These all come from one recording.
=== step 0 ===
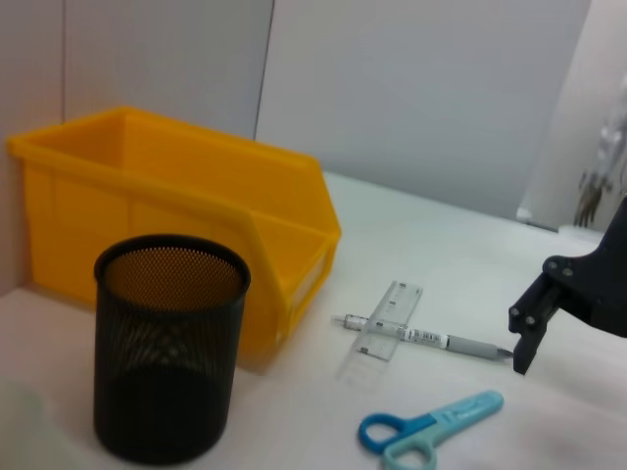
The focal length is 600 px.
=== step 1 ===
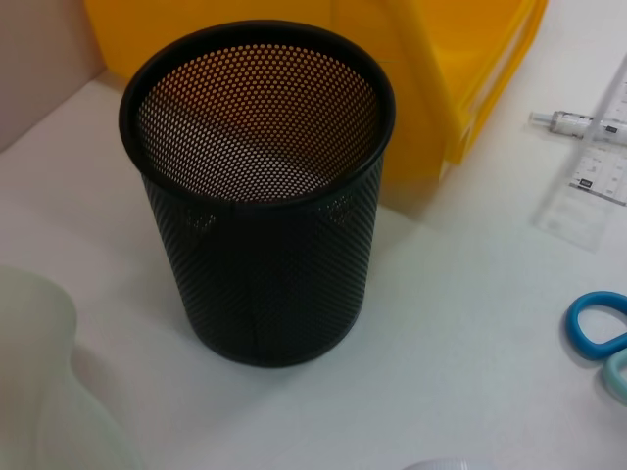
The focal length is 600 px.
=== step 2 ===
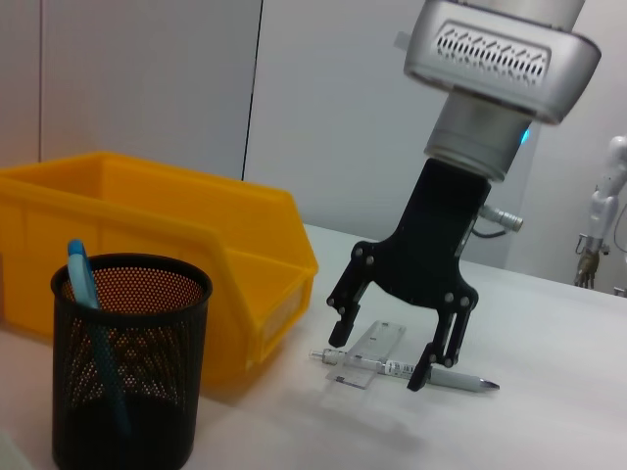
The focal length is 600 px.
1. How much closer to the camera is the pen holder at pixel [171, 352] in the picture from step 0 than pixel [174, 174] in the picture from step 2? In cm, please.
21.4 centimeters
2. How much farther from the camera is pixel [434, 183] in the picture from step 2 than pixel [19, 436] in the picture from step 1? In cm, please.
14.3 centimeters
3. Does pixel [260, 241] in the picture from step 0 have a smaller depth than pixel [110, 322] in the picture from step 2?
no
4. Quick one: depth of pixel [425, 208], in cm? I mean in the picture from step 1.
29.2 centimeters
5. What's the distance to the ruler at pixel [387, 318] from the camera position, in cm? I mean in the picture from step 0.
49.9 centimeters
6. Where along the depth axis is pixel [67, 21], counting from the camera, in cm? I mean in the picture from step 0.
43.5 centimeters
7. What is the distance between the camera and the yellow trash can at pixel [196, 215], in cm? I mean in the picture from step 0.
38.9 centimeters
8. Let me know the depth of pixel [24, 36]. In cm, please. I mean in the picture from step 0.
40.2 centimeters
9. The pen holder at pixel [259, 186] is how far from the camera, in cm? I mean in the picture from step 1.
26.5 centimeters
